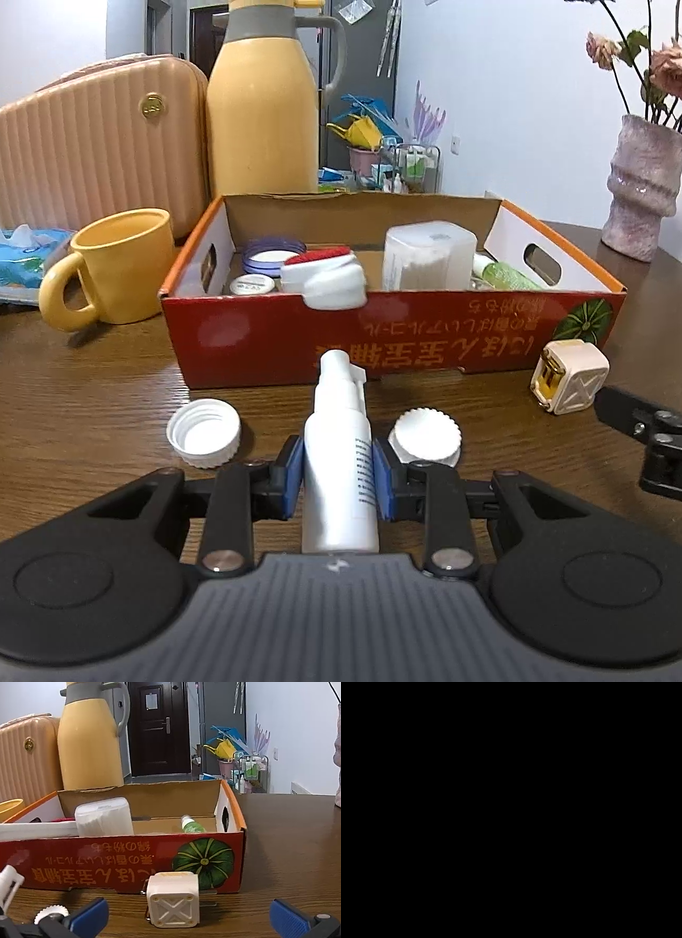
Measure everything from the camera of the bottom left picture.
open gripper how much for the small cream cube-shaped plug at pixel column 173, row 899 (centimetres)?
Answer: 4.3 centimeters
How far is the small cream cube-shaped plug at pixel column 173, row 899 from me, looking through this camera (centimetres)?
Answer: 19.8 centimeters
